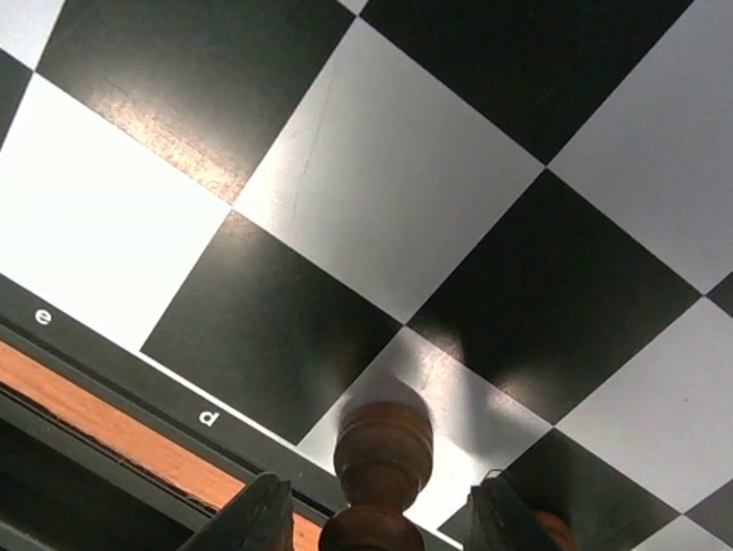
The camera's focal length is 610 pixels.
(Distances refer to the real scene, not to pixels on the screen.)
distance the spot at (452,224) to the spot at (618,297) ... 0.03 metres
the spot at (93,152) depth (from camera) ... 0.09 metres
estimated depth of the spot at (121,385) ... 0.10 metres
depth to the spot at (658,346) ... 0.09 metres
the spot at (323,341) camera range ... 0.10 metres
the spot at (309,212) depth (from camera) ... 0.09 metres
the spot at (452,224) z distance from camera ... 0.09 metres
